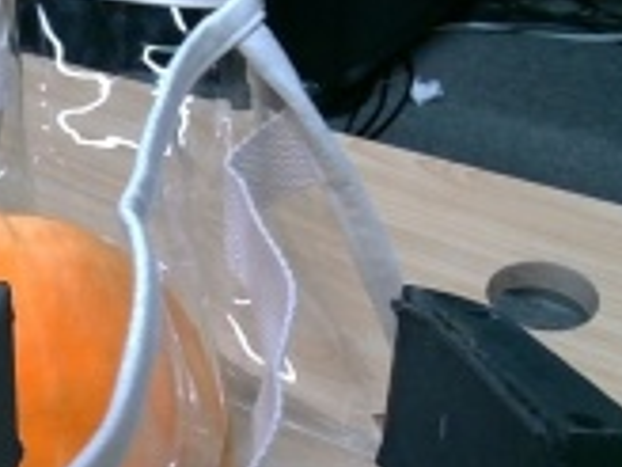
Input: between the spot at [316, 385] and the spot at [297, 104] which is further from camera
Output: spot at [316, 385]
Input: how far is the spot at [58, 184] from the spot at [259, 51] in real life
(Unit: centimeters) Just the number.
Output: 18.8
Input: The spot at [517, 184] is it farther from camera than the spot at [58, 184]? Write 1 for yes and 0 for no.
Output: 1
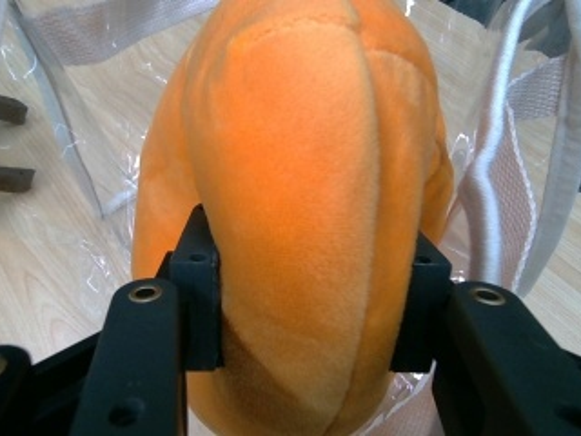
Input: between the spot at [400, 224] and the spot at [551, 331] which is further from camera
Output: spot at [551, 331]
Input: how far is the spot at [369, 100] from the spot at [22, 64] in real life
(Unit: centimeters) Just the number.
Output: 45.1
